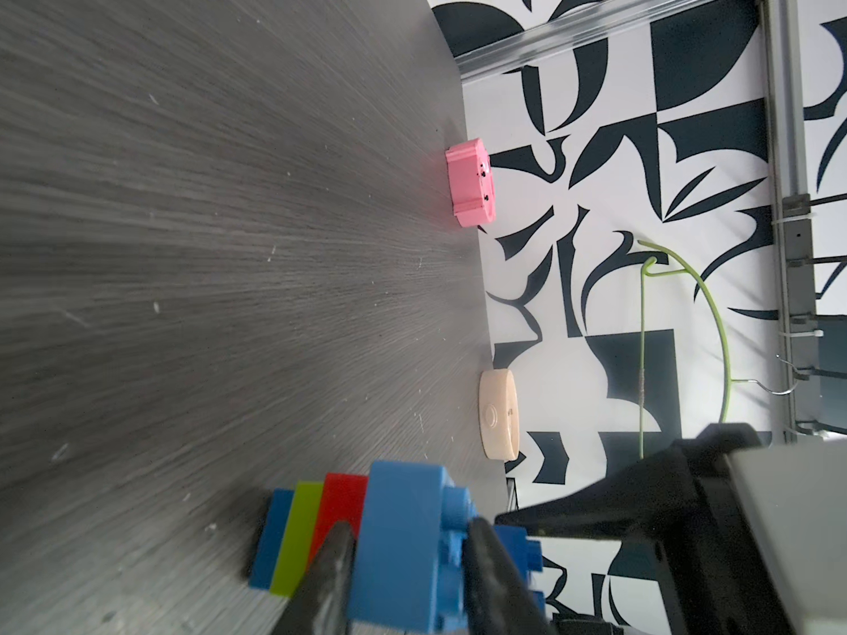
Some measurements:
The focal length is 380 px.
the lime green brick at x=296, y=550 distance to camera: 13cm
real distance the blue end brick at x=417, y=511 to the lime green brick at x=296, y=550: 7cm
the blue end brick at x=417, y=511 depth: 8cm
